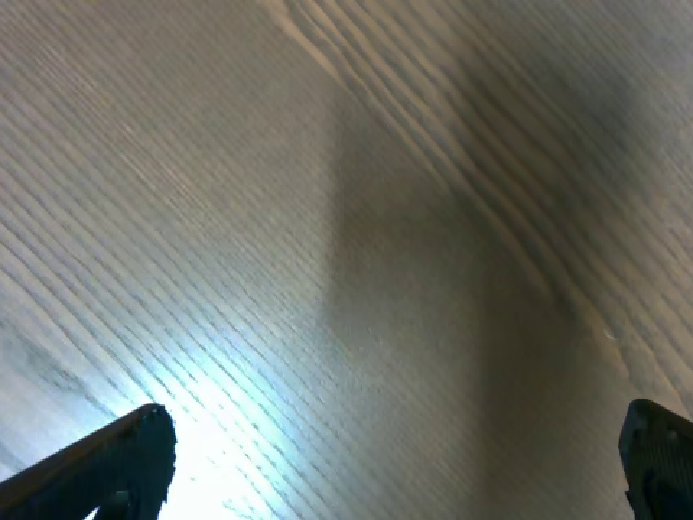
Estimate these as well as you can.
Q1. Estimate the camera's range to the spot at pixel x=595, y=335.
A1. About 24.1 cm.

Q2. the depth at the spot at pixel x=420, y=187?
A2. About 24.1 cm.

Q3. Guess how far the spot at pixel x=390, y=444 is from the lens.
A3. About 23.2 cm.

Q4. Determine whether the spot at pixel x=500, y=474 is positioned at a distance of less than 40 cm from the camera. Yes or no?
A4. Yes.

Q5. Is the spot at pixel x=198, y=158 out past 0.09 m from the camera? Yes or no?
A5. Yes.

